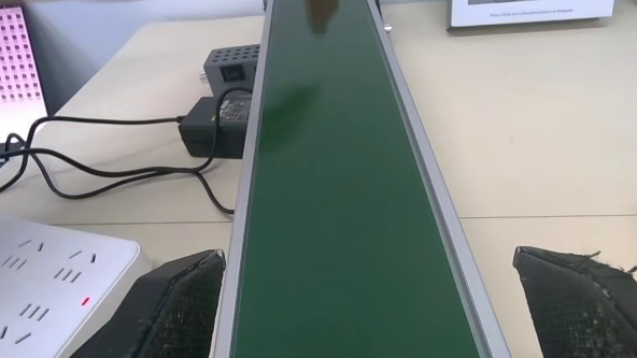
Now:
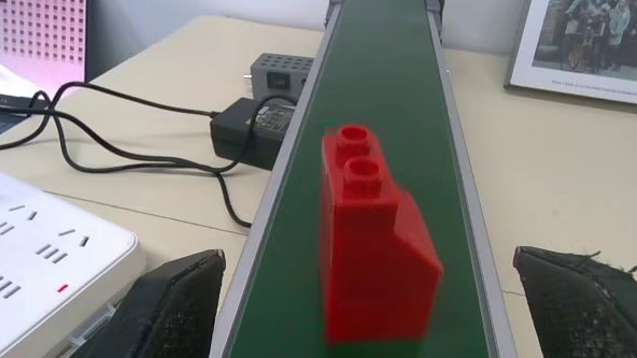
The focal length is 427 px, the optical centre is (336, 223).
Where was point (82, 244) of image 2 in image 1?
[91, 261]
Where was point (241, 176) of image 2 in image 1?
[217, 169]
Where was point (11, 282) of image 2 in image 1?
[39, 306]
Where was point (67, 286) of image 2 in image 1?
[88, 299]
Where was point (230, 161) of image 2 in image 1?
[205, 159]
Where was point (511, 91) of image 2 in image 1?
[454, 33]
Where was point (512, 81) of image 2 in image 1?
[453, 23]
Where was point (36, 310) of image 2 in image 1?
[68, 323]
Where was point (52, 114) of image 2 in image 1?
[29, 152]
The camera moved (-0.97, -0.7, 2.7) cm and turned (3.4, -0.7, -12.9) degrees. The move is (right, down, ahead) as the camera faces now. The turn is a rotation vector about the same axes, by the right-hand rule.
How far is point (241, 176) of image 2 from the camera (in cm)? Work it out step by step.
Match in image 1: (217, 169)
Lens distortion: small
With the camera's turn undone = (217, 169) rotated by (-3.4, 0.7, 12.9) degrees = (235, 170)
Parallax in x = 235 − 241 = -6 px, too small to triangulate
Estimated depth ≈ 33.3 cm
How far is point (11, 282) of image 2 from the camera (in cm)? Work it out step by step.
Match in image 1: (39, 306)
Lens distortion: too large to triangulate
Estimated depth ≈ 20.7 cm
